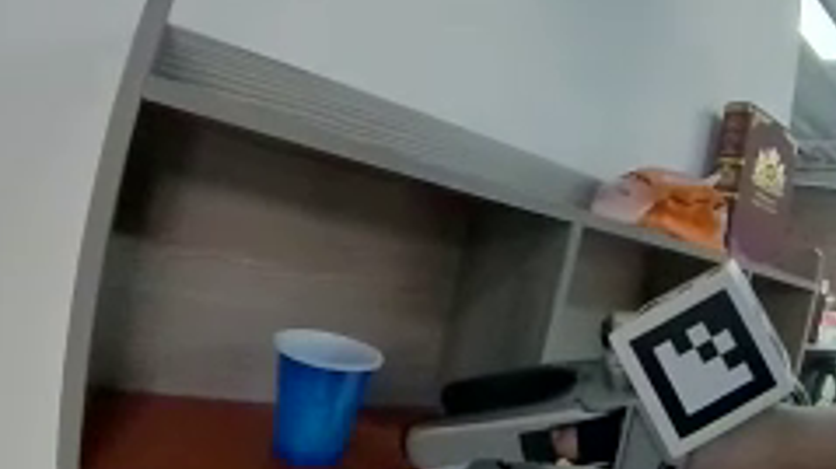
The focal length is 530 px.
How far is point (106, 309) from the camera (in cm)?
32.1
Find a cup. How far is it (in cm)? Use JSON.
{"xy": [316, 393], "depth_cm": 31.8}
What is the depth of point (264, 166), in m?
0.385
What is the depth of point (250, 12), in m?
0.363
